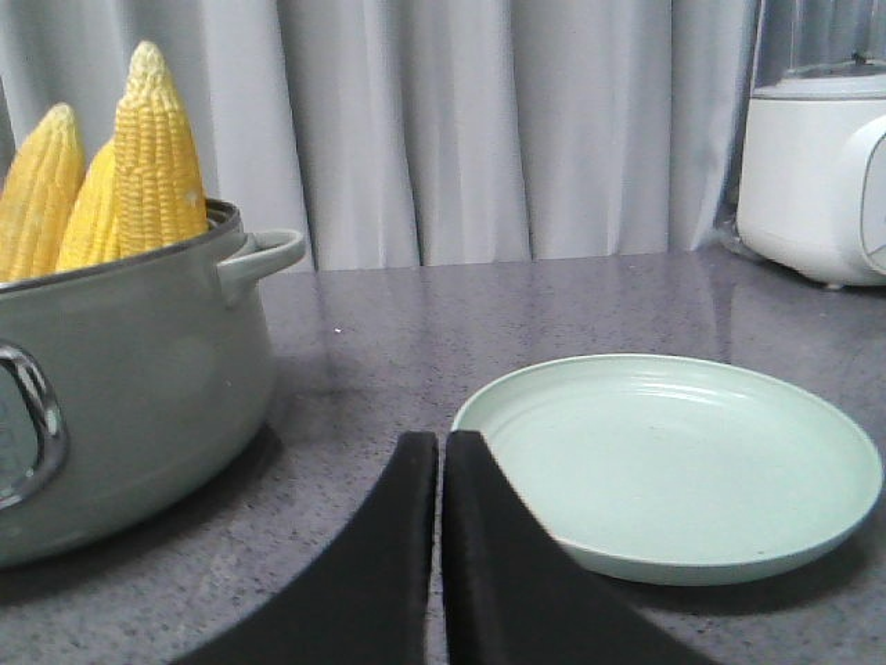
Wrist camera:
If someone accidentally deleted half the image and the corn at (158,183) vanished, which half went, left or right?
left
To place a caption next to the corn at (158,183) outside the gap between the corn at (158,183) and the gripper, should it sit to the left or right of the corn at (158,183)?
left
